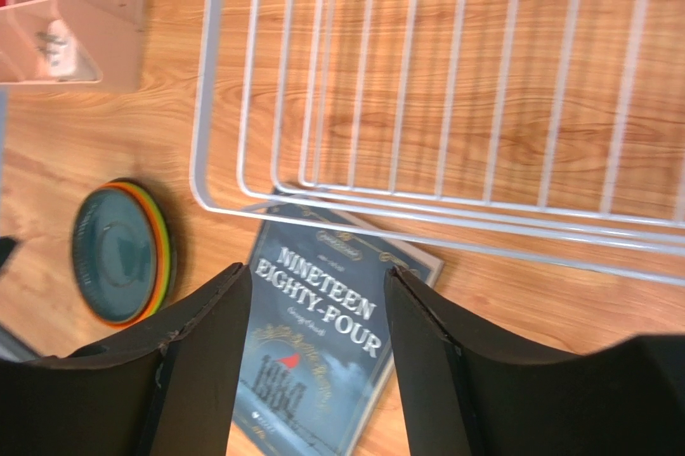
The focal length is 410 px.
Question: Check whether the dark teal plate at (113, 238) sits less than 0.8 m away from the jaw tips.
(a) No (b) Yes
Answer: (b) Yes

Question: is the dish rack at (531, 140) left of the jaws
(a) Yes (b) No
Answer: (b) No

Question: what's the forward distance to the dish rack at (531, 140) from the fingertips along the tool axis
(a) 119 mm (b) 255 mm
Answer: (a) 119 mm

